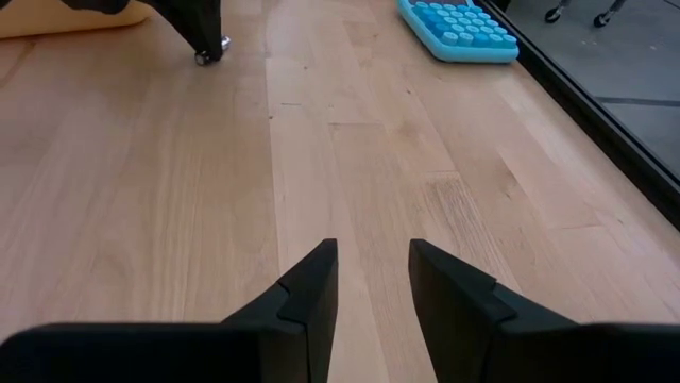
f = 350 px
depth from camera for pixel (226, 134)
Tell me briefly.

Seen from the camera, pixel (226, 134) lies at a depth of 25.1 cm.

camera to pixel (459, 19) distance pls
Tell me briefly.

Measured from the camera, pixel (459, 19) is 39.6 cm away.

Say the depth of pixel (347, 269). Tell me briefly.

Pixel (347, 269) has a depth from the camera of 19.4 cm.

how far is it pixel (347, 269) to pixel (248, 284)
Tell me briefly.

Going straight from pixel (347, 269) to pixel (248, 284) covers 5.5 cm.

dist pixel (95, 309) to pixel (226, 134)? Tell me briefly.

The actual distance between pixel (95, 309) and pixel (226, 134) is close to 13.7 cm.

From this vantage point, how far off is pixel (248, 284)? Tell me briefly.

Pixel (248, 284) is at a depth of 18.0 cm.

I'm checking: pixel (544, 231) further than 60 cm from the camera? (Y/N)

N.

